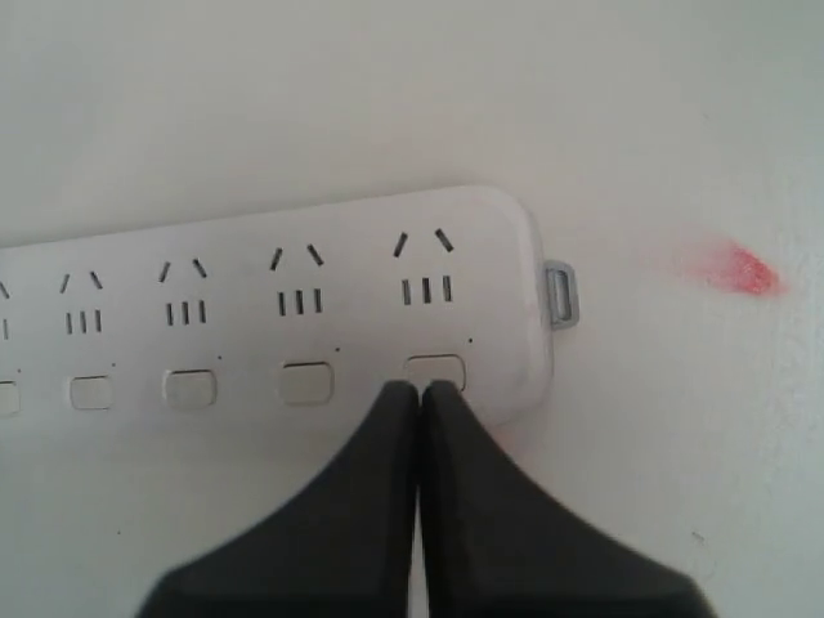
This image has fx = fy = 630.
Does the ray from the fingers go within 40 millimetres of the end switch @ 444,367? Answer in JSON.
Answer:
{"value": true}
